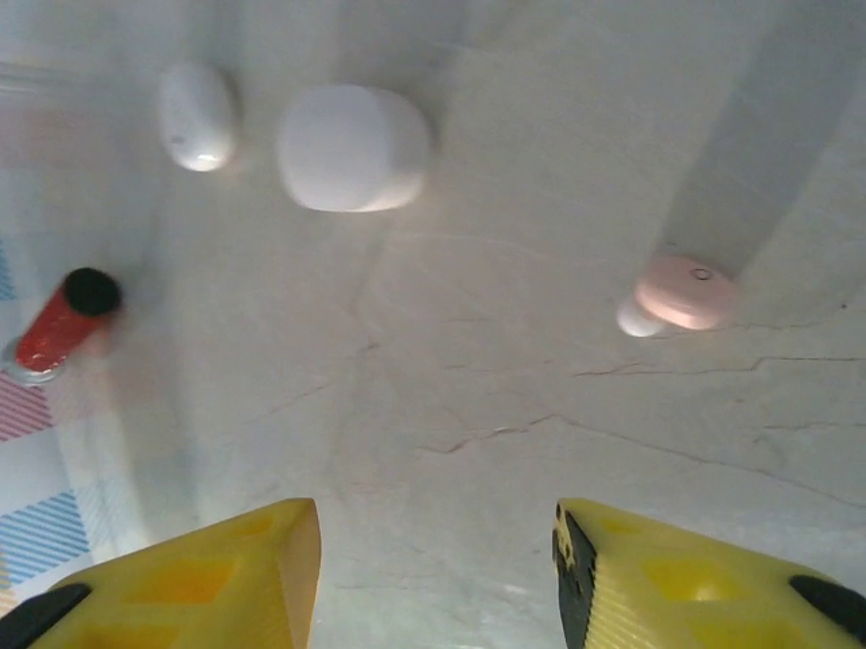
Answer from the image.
If you extend the line from the loose pink earbud near column 684, row 295 through the red cylinder near column 61, row 325 beyond the red cylinder near column 61, row 325, does it keep heading right or left horizontally?
[a] left
[b] right
[a]
After rotating the frame by 180°, which direction from the red cylinder near column 61, row 325, left or right, would you look to find the loose pink earbud near column 684, row 295?
[a] right
[b] left
[b]
Suppose the lens is sharp at the distance of the loose pink earbud near column 684, row 295. Is the red cylinder near column 61, row 325 blurry from being in front of the focus or behind the focus?
[a] behind the focus
[b] in front of the focus
[a]
Suppose the red cylinder near column 61, row 325 and the loose pink earbud near column 684, row 295 were aligned directly in front of the lens, one behind the other. Which would be hidden, the red cylinder near column 61, row 325 or the loose pink earbud near column 684, row 295?
[a] the red cylinder
[b] the loose pink earbud
[a]
